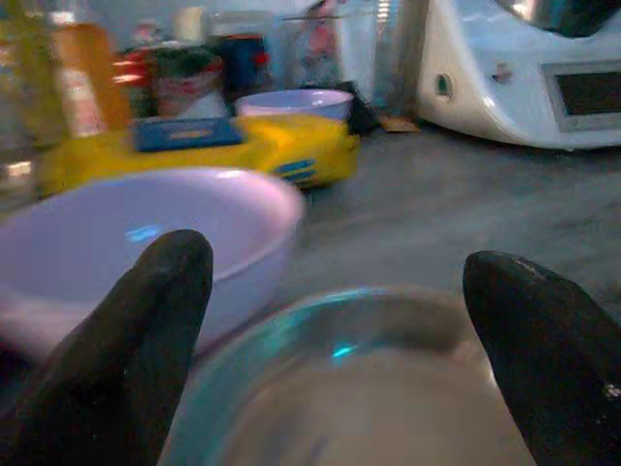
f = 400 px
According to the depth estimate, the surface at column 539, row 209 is 32.7 cm from the camera.
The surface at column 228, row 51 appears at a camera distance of 54.5 cm.
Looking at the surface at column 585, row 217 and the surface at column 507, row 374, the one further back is the surface at column 585, row 217.
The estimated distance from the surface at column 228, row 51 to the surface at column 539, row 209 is 44.3 cm.
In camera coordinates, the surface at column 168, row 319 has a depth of 7.2 cm.
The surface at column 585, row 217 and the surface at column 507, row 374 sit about 29.3 cm from each other.
